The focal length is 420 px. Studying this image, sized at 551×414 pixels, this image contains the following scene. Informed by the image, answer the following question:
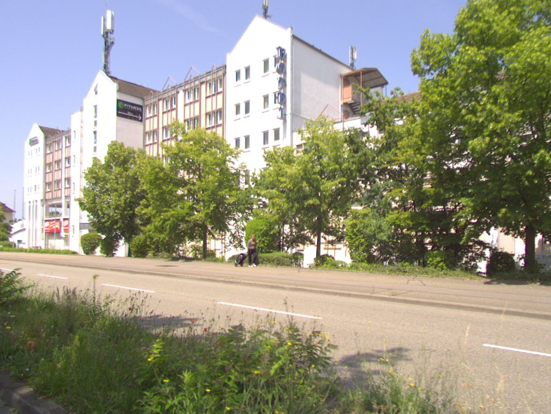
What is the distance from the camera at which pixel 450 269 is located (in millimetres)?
15776

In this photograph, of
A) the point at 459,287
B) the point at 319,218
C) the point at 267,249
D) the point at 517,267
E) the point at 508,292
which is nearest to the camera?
the point at 508,292

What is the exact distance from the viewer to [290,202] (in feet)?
63.8

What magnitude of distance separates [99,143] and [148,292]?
39614 mm

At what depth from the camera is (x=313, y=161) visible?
1866 centimetres

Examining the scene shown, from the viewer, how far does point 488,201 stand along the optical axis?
13941 millimetres

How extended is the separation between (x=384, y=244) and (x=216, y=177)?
10479 mm

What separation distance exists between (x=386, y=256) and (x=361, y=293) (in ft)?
21.9

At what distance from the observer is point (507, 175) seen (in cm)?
1300

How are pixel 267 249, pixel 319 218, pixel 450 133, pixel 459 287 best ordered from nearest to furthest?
pixel 459 287 → pixel 450 133 → pixel 319 218 → pixel 267 249

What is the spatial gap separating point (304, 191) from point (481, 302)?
38.3ft

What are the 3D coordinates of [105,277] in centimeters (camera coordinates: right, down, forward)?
(-712, 285, 1767)

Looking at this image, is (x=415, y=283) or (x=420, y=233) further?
(x=420, y=233)

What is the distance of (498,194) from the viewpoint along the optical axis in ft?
41.4

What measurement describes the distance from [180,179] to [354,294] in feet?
53.6

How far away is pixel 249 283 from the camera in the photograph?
1450 cm

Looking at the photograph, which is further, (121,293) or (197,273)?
(197,273)

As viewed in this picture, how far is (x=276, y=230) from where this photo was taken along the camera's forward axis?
71.2ft

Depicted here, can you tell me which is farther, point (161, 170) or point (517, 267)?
point (161, 170)

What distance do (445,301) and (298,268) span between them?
32.7 ft

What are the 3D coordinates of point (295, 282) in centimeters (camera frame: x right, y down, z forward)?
(71, 257, 1458)

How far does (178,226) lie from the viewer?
1003 inches

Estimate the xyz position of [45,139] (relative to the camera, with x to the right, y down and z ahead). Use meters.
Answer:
(-36.03, -10.22, 67.32)
